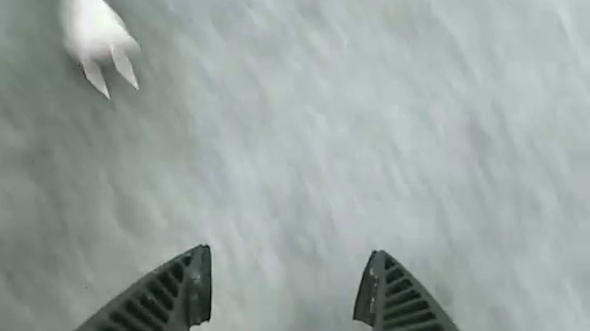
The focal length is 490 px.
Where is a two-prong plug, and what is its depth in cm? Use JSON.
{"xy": [93, 26], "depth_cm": 22.1}
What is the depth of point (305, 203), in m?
0.220
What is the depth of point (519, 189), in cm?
23.8
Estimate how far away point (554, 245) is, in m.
0.235
